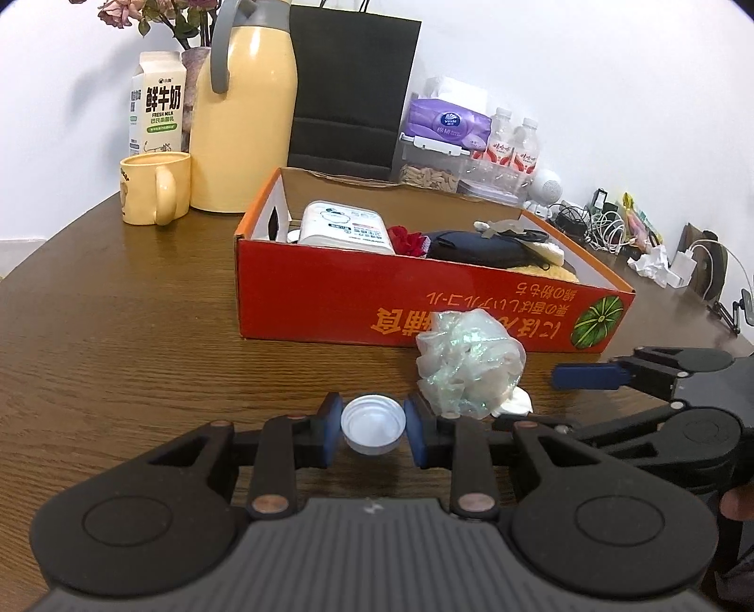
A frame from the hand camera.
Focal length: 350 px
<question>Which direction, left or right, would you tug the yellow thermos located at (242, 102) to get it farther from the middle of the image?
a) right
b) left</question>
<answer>b)</answer>
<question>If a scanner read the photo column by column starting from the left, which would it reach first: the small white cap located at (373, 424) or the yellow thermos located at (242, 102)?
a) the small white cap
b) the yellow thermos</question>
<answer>b)</answer>
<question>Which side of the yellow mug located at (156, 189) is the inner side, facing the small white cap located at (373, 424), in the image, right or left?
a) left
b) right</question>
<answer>b)</answer>
